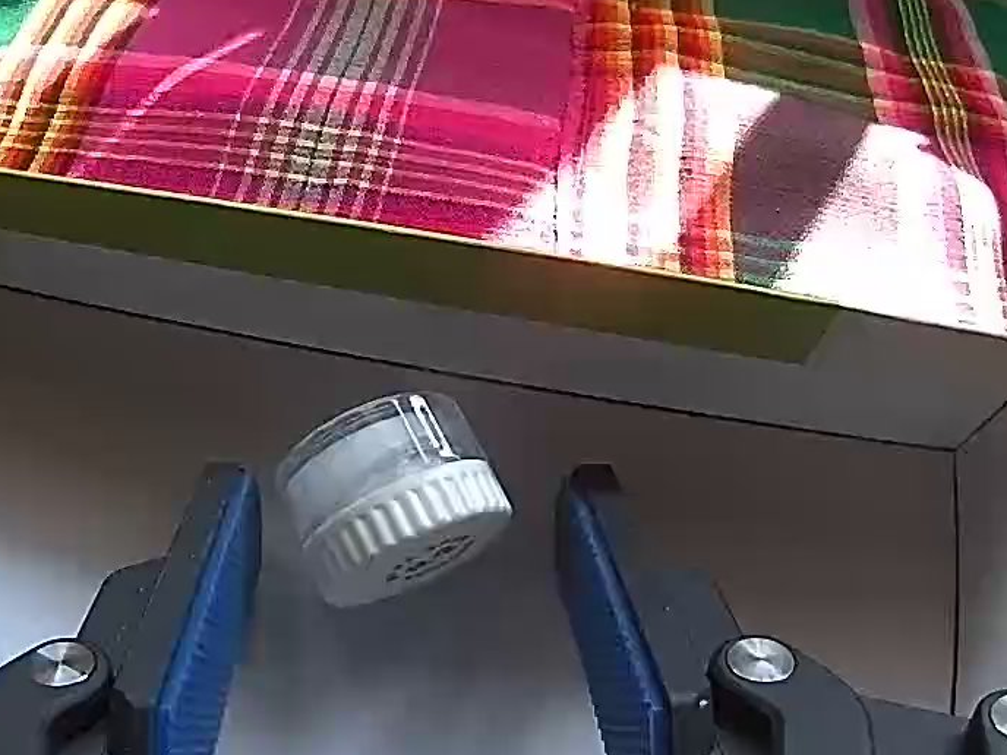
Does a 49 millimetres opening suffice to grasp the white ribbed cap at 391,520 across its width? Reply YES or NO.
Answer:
YES
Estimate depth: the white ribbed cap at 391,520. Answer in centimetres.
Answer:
10.3
